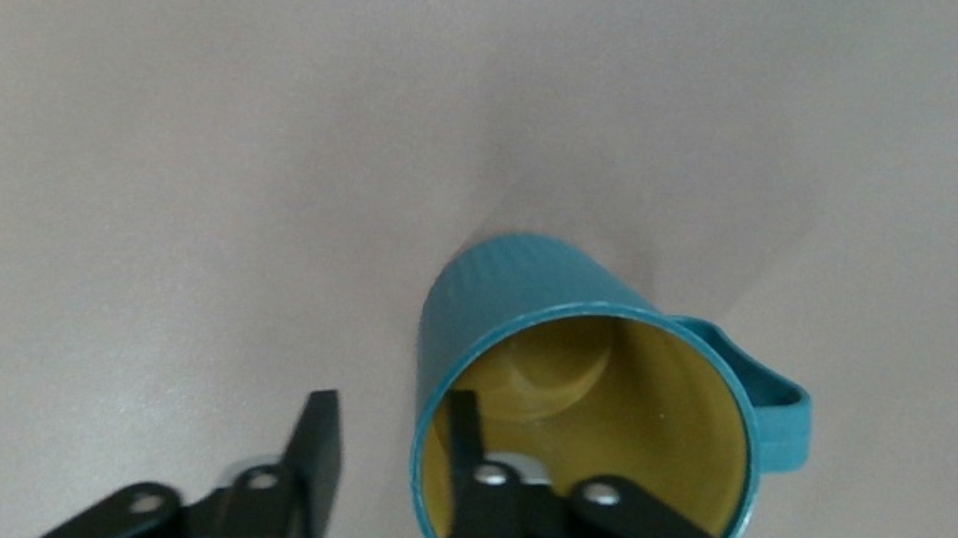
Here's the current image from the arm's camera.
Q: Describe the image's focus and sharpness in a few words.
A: Slightly soft and grainy
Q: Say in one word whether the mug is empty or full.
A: Empty
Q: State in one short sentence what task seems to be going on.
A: A gripper seems to be grasping a mug by its rim or wall.
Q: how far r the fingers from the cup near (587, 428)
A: I'd put it at 82 millimetres.
